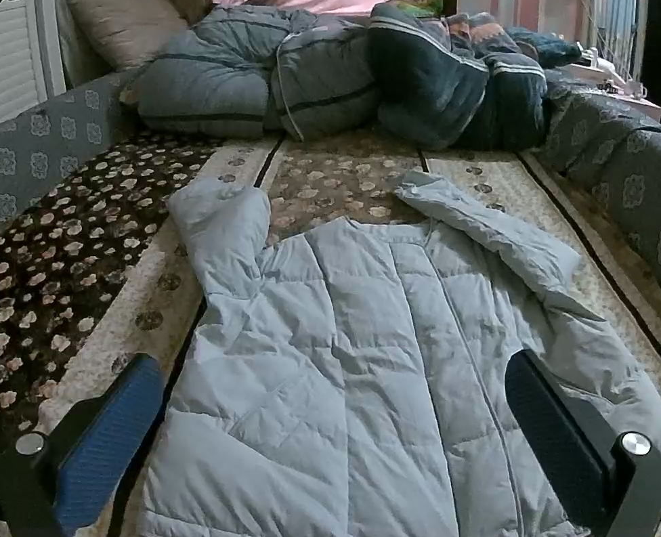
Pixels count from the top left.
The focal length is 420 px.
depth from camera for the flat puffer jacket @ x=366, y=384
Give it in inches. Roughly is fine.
Depth: 18 inches.
